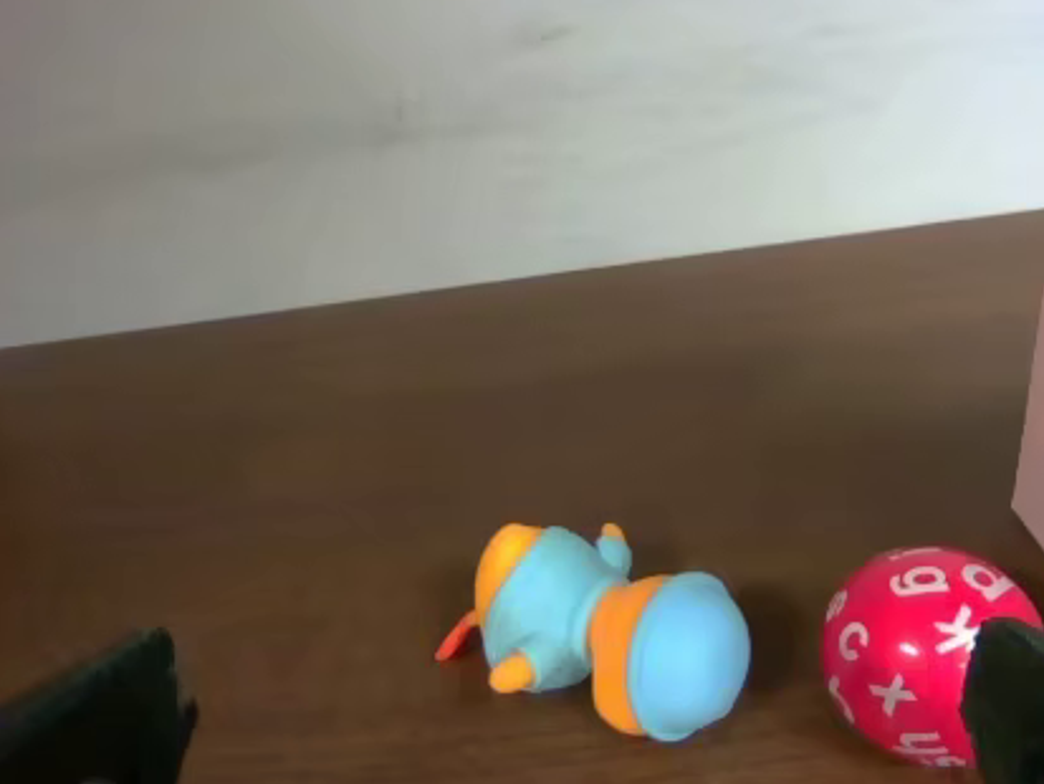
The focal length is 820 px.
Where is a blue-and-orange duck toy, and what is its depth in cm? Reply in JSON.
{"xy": [650, 636], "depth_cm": 25.3}
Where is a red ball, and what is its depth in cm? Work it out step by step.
Location: (911, 610)
Endpoints: (872, 739), (964, 556)
Size in pixels = sqrt((964 - 872)**2 + (739 - 556)**2) = 205 px
Actual size ~ 6.1 cm
Depth = focal length * actual size / size in pixels = 820 * 6.1 / 205 = 24.4 cm
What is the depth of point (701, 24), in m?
0.54
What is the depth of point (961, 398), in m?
0.41
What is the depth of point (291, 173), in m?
0.59
